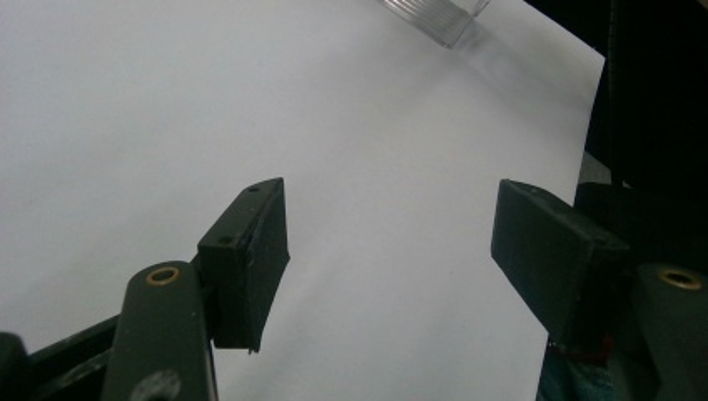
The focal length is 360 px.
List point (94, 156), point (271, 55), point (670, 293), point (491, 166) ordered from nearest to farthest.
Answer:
point (670, 293)
point (94, 156)
point (271, 55)
point (491, 166)

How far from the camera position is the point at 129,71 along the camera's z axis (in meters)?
0.208

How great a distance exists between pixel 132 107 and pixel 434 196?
0.611 feet

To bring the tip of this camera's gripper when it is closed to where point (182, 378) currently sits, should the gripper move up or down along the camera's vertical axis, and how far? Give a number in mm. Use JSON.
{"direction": "down", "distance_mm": 21}

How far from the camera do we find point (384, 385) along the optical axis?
167mm

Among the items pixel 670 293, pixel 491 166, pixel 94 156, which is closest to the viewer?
pixel 670 293

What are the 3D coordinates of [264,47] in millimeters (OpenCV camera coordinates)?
(-64, -110, 259)

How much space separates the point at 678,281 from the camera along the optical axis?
64 millimetres

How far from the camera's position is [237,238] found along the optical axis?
0.072m

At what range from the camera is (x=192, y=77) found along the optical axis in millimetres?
222

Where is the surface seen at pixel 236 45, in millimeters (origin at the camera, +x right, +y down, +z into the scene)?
(-82, -107, 250)

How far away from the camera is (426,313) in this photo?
194 mm

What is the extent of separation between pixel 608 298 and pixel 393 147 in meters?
0.191

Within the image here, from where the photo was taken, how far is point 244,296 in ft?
0.233

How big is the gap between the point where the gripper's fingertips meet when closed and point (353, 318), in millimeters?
87

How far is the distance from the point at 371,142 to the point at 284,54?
0.093 m

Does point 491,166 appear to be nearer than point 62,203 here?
No

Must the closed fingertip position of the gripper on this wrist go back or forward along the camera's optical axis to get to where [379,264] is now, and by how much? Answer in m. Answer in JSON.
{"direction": "forward", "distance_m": 0.087}

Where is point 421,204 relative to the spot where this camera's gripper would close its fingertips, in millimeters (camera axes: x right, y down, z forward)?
(33, 1, 121)

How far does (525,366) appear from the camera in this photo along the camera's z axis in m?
0.197

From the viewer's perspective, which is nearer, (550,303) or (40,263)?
(550,303)

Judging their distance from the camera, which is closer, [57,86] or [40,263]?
[40,263]

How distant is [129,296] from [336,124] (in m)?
0.195

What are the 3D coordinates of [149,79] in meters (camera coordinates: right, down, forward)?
(-0.120, -0.071, 0.210)

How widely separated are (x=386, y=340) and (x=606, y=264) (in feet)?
0.420

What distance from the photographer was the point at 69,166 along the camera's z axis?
168 millimetres
